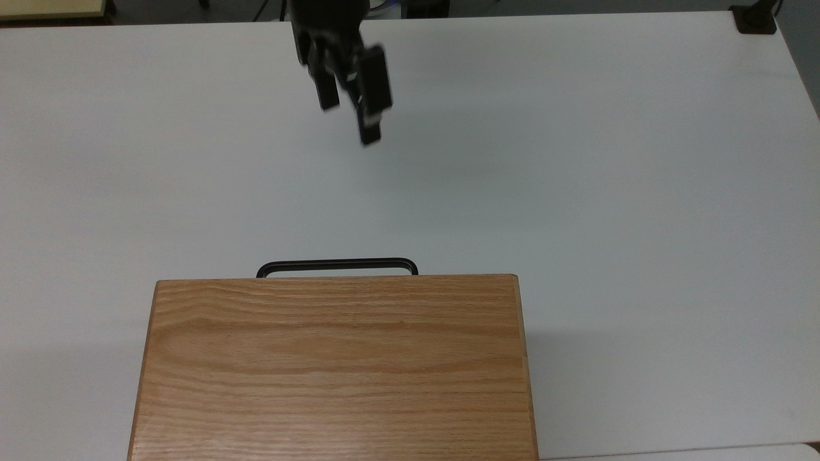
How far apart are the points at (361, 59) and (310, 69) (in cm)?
12.8
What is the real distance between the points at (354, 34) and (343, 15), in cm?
2.1
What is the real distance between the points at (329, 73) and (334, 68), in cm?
8.3
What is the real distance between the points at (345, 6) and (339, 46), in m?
0.037
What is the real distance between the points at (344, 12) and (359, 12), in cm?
1.6
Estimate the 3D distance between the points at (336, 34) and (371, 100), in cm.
6.6
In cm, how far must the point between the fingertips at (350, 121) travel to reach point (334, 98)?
4.4
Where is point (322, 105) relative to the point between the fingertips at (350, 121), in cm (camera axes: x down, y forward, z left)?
-2.1, 2.1, 3.3
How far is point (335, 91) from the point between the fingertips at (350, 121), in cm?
4.6
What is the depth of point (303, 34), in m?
0.590
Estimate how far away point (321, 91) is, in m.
0.621
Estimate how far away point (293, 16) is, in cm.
51.0
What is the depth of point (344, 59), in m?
0.525
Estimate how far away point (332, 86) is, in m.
0.625
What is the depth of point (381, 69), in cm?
51.2
